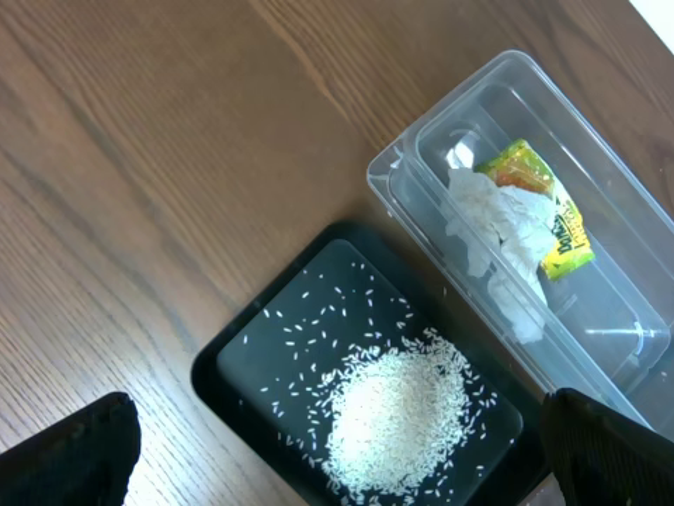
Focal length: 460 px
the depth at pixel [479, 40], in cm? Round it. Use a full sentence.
The distance between the lens and pixel [479, 40] is 47 centimetres.
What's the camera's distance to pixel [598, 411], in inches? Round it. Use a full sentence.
From the viewpoint of this photo, pixel [598, 411] is 3 inches away.
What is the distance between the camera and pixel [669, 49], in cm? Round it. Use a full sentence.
Measured from the camera, pixel [669, 49] is 50 centimetres away.
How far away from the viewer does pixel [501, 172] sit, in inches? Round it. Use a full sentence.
In camera coordinates, pixel [501, 172] has a depth of 16 inches.
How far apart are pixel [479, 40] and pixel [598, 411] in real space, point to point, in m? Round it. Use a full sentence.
As the crow flies, pixel [479, 40] to pixel [598, 411] is 0.47 metres.
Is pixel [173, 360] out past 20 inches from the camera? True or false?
False
